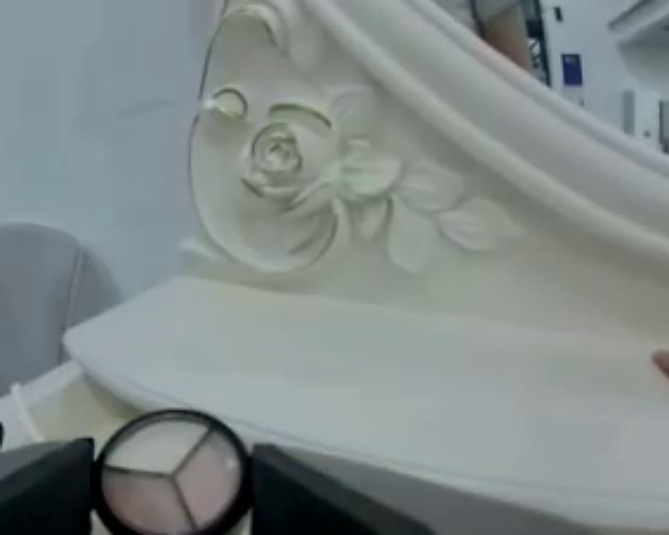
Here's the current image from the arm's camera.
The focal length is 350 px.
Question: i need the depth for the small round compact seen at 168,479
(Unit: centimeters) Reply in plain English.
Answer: The small round compact seen at 168,479 is at a depth of 8.5 cm.

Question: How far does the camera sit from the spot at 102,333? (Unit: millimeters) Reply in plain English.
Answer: From the lens, the spot at 102,333 is about 191 mm away.

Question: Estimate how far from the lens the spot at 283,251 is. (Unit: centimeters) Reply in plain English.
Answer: The camera is separated from the spot at 283,251 by 25.1 cm.

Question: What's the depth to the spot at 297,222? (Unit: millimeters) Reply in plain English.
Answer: The estimated depth of the spot at 297,222 from the camera is 238 mm.

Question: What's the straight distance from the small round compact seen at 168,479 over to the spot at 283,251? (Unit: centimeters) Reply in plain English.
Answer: Straight-line distance, the small round compact seen at 168,479 to the spot at 283,251: 18.1 cm.

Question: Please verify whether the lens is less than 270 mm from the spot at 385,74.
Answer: yes

